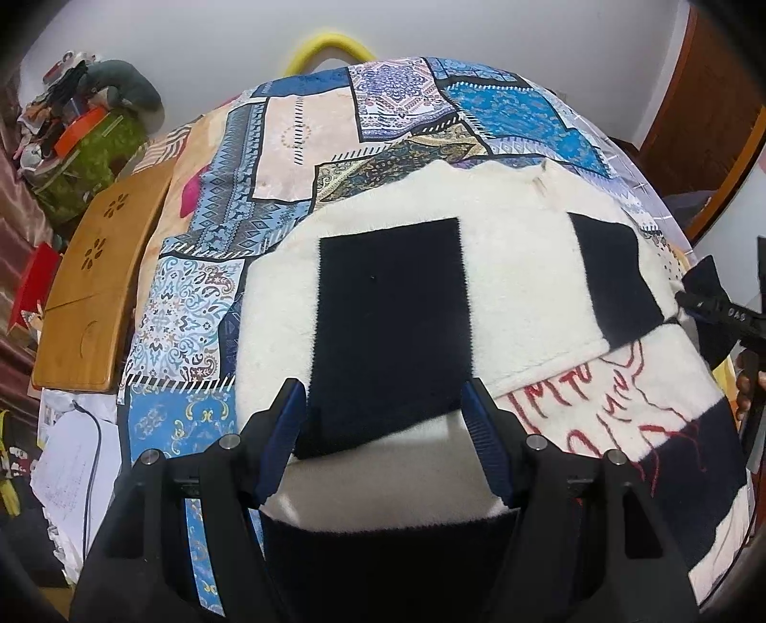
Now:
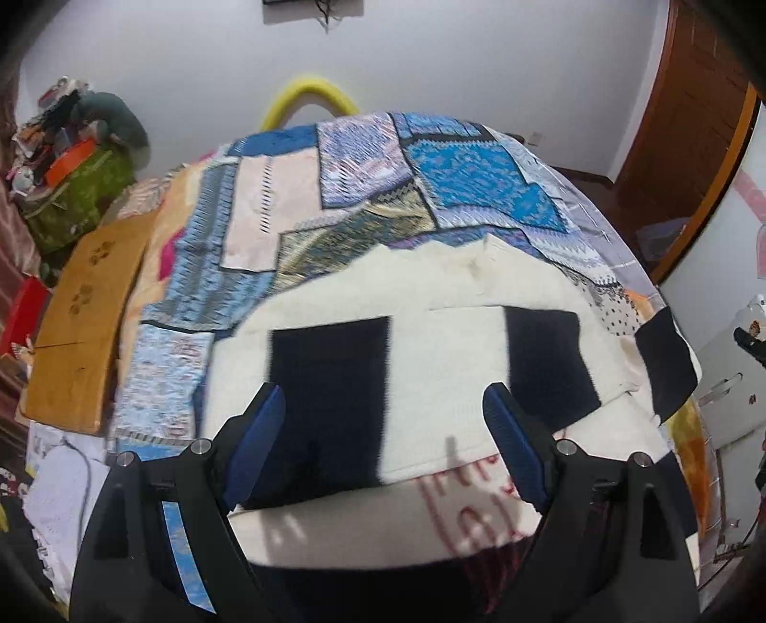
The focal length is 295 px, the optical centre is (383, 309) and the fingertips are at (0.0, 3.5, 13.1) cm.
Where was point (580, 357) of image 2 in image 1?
[641, 275]
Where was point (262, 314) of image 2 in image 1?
[306, 226]
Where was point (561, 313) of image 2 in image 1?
[624, 227]
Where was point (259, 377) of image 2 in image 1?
[305, 291]
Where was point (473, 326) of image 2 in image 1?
[546, 229]
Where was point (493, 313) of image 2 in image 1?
[564, 218]
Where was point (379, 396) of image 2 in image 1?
[456, 298]
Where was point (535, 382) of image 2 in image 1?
[608, 288]
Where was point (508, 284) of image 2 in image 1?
[572, 202]
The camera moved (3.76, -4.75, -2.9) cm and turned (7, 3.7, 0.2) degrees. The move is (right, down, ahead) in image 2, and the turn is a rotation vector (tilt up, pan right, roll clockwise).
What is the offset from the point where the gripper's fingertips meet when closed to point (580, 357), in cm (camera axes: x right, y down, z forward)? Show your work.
Same point in image 1: (641, 275)
Lens distortion: too large to triangulate
Estimated depth ≈ 23.4 cm
Right of the camera ≈ 18.9 cm
Down from the camera ≈ 4.6 cm
Offset = (right, down, depth) − fingertips = (18.9, 4.6, 23.4) − (0.0, 3.5, 13.1) = (18.9, 1.1, 10.3) cm
Would the fingertips close on that exact spot? no
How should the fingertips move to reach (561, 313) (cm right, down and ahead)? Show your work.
Same point in image 1: (624, 227)
Lens distortion: too large to triangulate
Estimated depth ≈ 26.3 cm
Right of the camera ≈ 18.2 cm
Down from the camera ≈ 0.4 cm
Offset = (right, down, depth) − fingertips = (18.2, 0.4, 26.3) − (0.0, 3.5, 13.1) = (18.2, -3.1, 13.2) cm
Would the fingertips close on that exact spot? no
